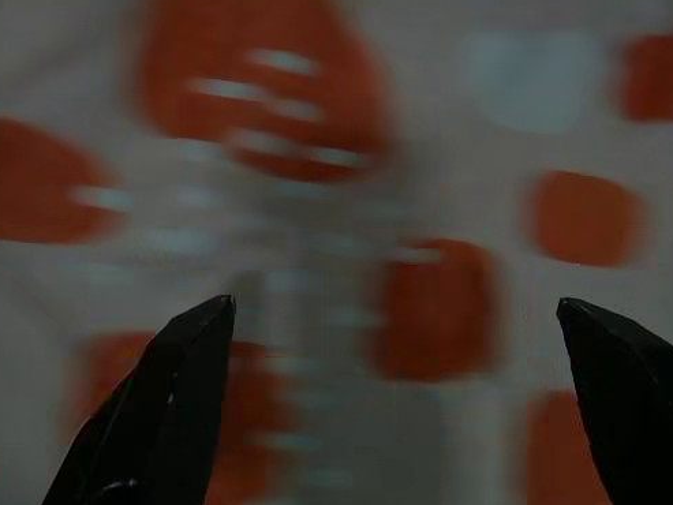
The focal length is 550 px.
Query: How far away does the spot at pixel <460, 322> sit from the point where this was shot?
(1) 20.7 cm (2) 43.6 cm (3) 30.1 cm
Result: (1) 20.7 cm
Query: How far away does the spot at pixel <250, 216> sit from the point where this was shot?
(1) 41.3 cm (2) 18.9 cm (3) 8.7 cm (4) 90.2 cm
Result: (2) 18.9 cm
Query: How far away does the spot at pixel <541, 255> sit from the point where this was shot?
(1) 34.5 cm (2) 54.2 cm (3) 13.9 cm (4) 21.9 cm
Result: (4) 21.9 cm
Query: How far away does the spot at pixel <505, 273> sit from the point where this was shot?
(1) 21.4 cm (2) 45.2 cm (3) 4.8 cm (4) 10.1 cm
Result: (1) 21.4 cm
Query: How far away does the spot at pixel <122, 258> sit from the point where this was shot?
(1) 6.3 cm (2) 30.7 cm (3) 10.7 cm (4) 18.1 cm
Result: (4) 18.1 cm
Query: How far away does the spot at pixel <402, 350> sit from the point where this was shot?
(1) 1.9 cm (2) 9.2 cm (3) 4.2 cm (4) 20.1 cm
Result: (4) 20.1 cm
